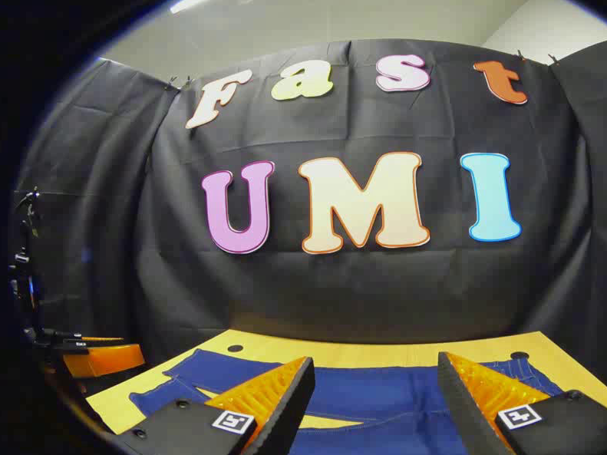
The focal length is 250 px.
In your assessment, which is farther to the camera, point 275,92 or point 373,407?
point 275,92

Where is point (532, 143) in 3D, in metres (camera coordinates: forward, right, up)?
(0.445, 0.630, 0.317)

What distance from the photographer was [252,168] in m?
0.699

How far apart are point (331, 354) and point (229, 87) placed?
3.624 feet

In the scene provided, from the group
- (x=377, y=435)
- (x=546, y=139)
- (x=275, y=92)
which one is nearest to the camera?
(x=377, y=435)

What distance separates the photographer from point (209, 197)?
2.437ft

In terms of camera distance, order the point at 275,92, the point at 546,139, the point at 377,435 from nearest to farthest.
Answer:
the point at 377,435 → the point at 546,139 → the point at 275,92

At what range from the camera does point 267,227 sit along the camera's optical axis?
67.0 centimetres

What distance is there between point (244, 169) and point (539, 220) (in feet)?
2.804

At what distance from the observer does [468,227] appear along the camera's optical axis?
0.504m

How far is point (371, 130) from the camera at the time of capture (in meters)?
0.609

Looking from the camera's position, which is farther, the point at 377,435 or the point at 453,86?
the point at 453,86

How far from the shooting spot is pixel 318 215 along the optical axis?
2.063ft

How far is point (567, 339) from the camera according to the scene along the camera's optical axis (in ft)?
1.122

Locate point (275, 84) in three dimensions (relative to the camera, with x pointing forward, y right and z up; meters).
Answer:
(0.740, -0.145, 0.575)

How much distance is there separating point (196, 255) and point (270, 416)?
74.7 cm

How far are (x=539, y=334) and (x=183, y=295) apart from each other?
3.650ft

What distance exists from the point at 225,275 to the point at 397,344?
0.546 meters

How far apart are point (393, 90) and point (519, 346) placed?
90.4 cm

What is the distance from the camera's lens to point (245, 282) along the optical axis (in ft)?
2.296

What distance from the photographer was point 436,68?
1.855ft

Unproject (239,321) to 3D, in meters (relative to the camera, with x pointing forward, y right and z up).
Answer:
(0.715, -0.220, -0.321)

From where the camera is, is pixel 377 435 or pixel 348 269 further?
pixel 348 269
